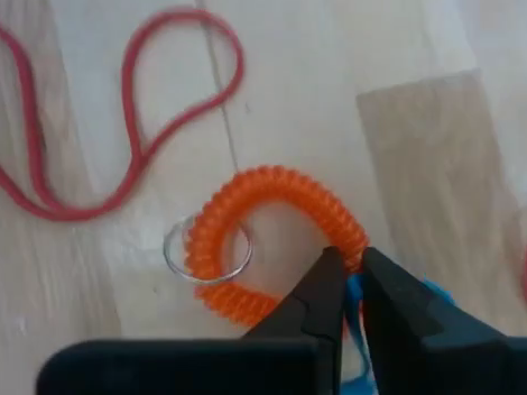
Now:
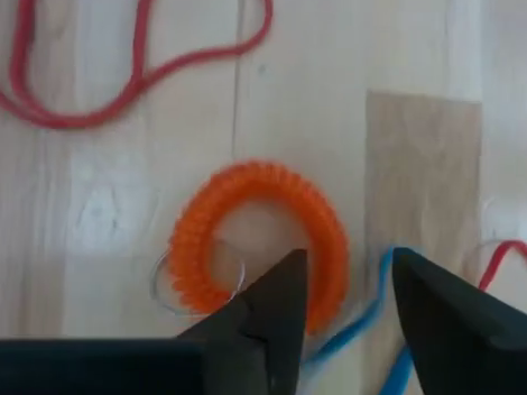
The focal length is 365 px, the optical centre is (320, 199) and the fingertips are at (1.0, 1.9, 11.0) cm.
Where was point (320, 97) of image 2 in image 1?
[310, 116]
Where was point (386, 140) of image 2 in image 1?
[387, 138]
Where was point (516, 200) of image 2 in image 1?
out of view
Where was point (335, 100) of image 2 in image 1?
[326, 115]
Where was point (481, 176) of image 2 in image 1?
[499, 143]
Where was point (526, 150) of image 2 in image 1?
out of view
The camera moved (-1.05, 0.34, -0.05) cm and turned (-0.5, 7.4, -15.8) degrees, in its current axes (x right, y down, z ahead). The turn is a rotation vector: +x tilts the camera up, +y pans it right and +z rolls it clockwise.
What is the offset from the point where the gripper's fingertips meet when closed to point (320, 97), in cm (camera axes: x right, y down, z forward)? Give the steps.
In image 1: (310, 116)
Lens distortion: small
Corrected for the turn = (310, 116) rotated by (0.5, -7.4, 15.8) degrees = (287, 106)
Disparity in x = 287 − 320 = -33 px
Pixels from centre = 287 − 320 = -33 px
Depth = (focal length × move right − pixels from centre × move ahead) ÷ disparity = (365 × (-1.05) − (-33) × (-0.05)) ÷ (-33) = (-383.25 − 1.65) ÷ (-33) = -384.9 ÷ (-33) = 11.7 cm
Right of the camera = (x − centre x) × depth ÷ focal length = (320 − 320) × 11.7 ÷ 365 = 0.0 cm
Down from the camera = (y − centre y) × depth ÷ focal length = (97 − 199) × 11.7 ÷ 365 = -3.3 cm
From the fingertips = (right, down, depth) − fingertips = (0.0, -3.3, 11.7) − (1.0, 1.9, 11.0) = (-1.0, -5.2, 0.7) cm
Would closing now pinch that exact spot? no
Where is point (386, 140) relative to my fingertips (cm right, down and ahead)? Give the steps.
In image 1: (387, 138)
Lens distortion: small
Corrected for the turn = (387, 138) rotated by (0.5, -7.4, 15.8) degrees = (354, 150)
Disparity in x = 354 − 386 = -32 px
Pixels from centre = 354 − 320 = 34 px
Depth = (focal length × move right − pixels from centre × move ahead) ÷ disparity = (365 × (-1.05) − 34 × (-0.05)) ÷ (-32) = (-383.25 − (-1.7)) ÷ (-32) = -381.55 ÷ (-32) = 11.9 cm
Right of the camera = (x − centre x) × depth ÷ focal length = (386 − 320) × 11.9 ÷ 365 = 2.2 cm
Down from the camera = (y − centre y) × depth ÷ focal length = (140 − 199) × 11.9 ÷ 365 = -1.9 cm
From the fingertips = (right, down, depth) − fingertips = (2.2, -1.9, 11.9) − (1.0, 1.9, 11.0) = (1.2, -3.8, 0.9) cm
Would closing now pinch that exact spot? no
